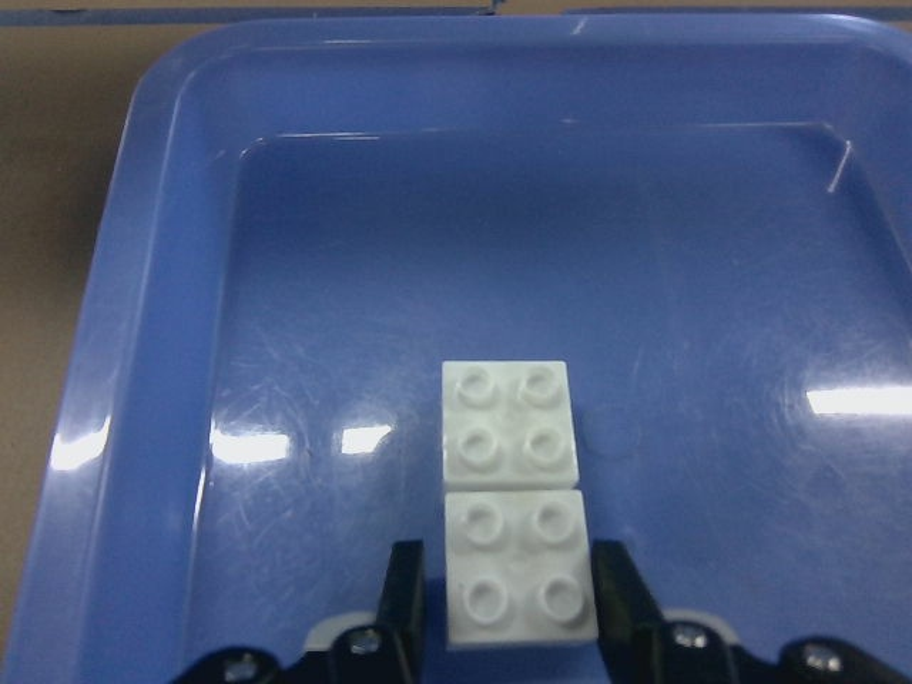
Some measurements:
Operator: Gripper-to-blue tray at (660, 203) alignment offset, please.
Robot: Needs 2.1 in right and 3.9 in up to point at the blue tray at (660, 203).
Operator: How far ahead of your fingertips is the blue tray at (660, 203), counting only the way the gripper faces?
Robot: Estimated 2.8 in.
